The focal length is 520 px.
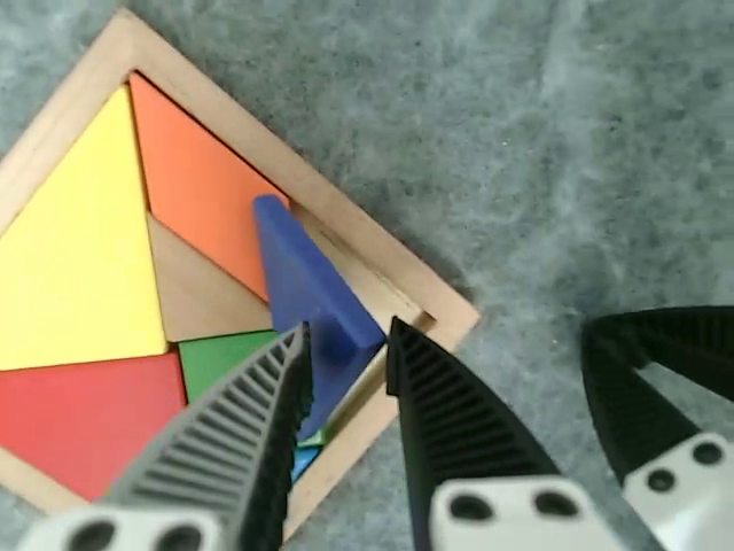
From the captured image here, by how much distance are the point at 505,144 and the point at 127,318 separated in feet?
0.38

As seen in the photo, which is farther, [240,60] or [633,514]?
[633,514]

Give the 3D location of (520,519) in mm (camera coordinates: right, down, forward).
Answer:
(21, 33, 71)

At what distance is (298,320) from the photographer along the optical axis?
0.12 m

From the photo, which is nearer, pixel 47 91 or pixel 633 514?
pixel 47 91

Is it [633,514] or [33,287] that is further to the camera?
[633,514]

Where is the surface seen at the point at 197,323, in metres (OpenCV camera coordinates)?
(-0.044, 0.012, 0.138)

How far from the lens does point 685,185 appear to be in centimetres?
15.6

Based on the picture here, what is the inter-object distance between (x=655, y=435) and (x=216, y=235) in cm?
11.6

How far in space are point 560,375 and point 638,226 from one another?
5.1 cm

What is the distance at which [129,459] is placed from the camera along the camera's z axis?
144mm

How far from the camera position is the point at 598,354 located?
0.491 ft

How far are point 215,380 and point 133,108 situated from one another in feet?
0.24

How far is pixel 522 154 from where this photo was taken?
15.0 centimetres

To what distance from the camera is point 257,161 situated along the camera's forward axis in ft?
0.44

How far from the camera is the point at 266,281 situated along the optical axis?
137 millimetres

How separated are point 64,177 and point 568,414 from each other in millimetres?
159

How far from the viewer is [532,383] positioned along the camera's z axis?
0.16m

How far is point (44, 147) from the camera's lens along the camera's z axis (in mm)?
127

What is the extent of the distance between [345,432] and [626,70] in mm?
131

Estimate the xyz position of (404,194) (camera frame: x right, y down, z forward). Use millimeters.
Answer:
(12, -24, 150)
